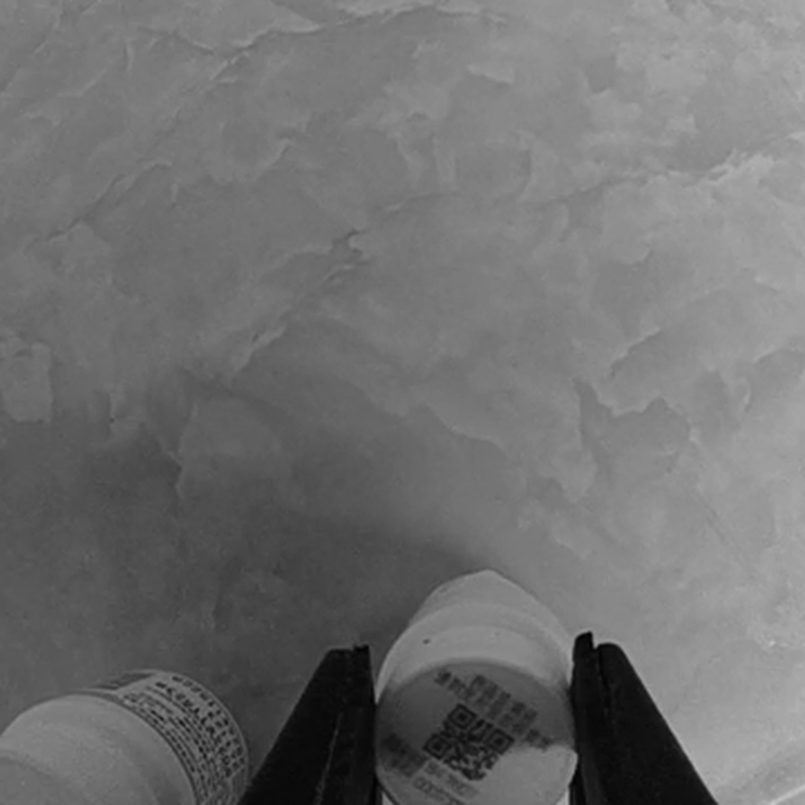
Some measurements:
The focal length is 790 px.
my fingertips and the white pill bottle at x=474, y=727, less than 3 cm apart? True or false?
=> true
